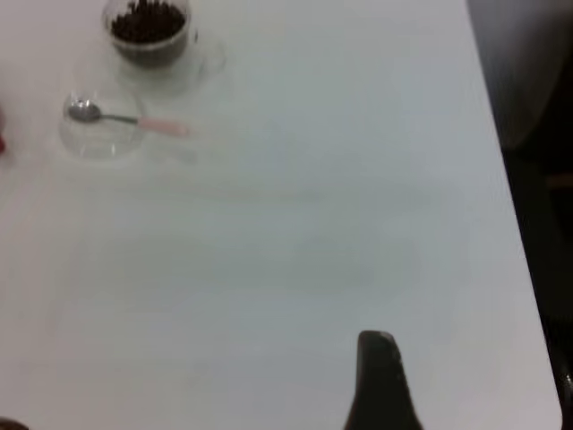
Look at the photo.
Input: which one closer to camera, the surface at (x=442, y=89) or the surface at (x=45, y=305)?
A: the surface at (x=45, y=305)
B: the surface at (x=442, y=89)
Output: A: the surface at (x=45, y=305)
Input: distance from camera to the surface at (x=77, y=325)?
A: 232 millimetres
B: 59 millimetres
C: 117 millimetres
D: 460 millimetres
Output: D: 460 millimetres
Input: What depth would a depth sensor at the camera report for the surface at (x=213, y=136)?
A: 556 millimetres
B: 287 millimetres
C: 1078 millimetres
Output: A: 556 millimetres
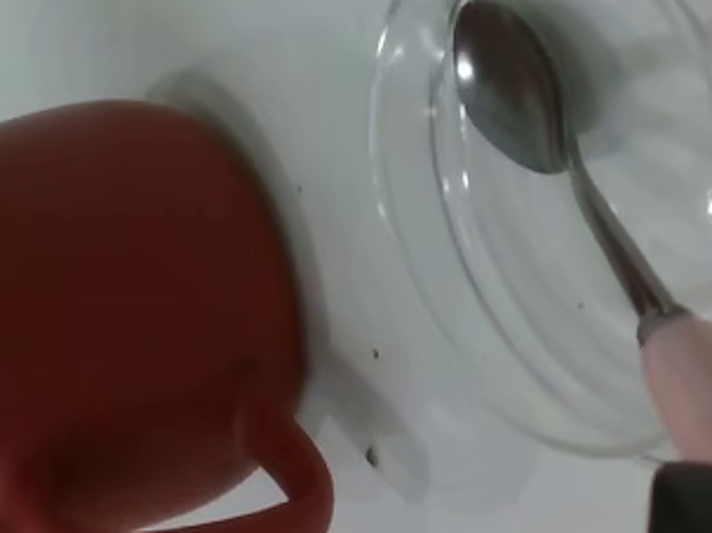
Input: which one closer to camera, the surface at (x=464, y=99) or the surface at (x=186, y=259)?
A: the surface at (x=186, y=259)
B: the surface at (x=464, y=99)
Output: B: the surface at (x=464, y=99)
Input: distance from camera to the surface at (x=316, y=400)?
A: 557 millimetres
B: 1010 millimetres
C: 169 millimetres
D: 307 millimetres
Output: D: 307 millimetres
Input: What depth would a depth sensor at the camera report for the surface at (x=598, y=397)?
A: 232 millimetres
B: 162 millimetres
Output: A: 232 millimetres
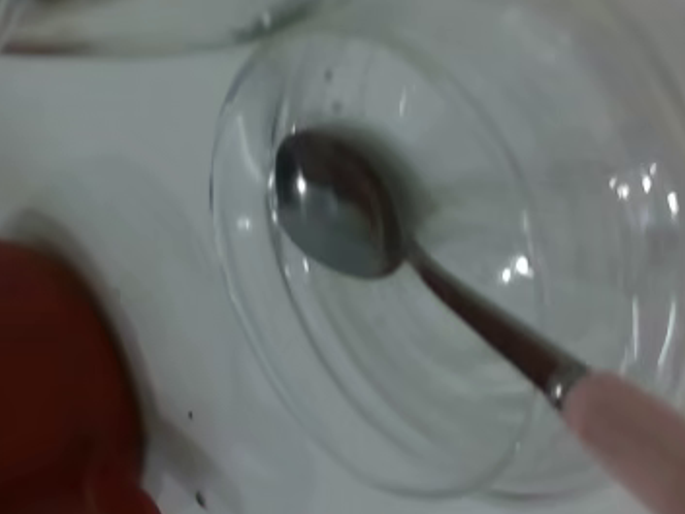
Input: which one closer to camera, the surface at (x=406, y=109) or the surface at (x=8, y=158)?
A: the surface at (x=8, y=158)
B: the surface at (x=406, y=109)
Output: B: the surface at (x=406, y=109)
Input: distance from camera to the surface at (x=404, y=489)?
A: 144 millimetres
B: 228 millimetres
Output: B: 228 millimetres
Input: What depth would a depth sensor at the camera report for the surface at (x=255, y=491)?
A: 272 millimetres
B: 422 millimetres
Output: A: 272 millimetres
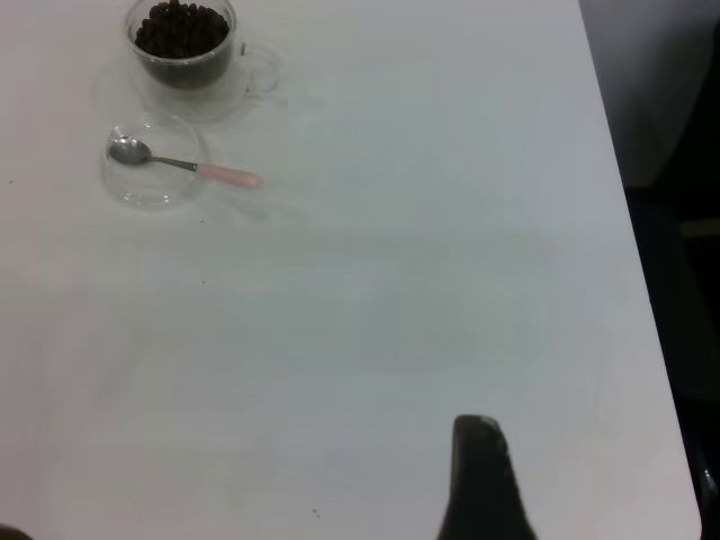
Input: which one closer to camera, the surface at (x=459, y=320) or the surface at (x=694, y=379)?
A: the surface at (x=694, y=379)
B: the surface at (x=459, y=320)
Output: B: the surface at (x=459, y=320)
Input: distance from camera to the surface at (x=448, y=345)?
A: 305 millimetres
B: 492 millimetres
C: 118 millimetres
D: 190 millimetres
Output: B: 492 millimetres
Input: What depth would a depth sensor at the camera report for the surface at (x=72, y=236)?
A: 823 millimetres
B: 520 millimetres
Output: B: 520 millimetres
